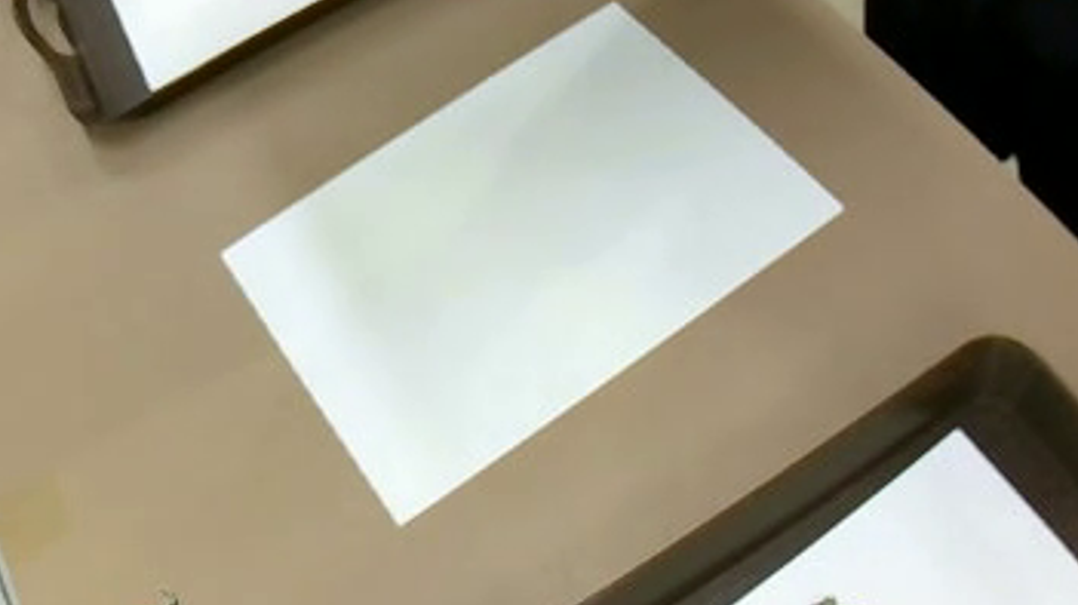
Measured end to end, the sheet at column 560, row 219 is approximately 29.5 centimetres.
The sheet at column 560, row 219 has a depth from the camera of 62.2 centimetres.
